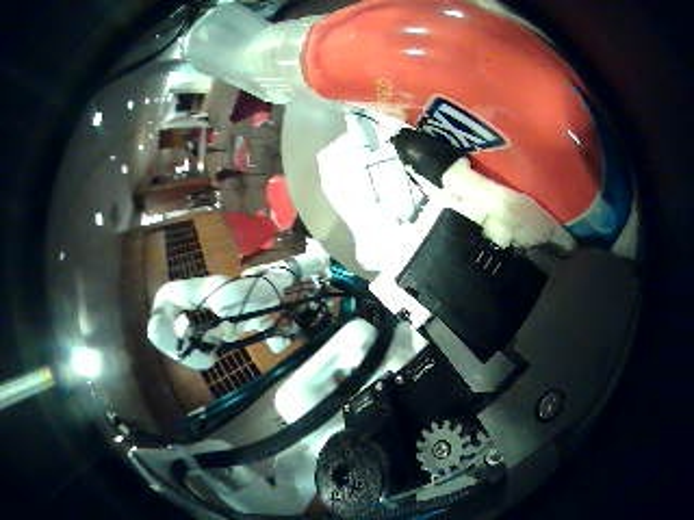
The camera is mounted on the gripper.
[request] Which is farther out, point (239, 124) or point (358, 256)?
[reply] point (239, 124)
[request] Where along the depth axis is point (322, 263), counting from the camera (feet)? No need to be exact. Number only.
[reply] 2
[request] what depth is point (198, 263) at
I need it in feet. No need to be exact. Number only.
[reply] 8
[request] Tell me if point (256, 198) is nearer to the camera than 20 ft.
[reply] Yes
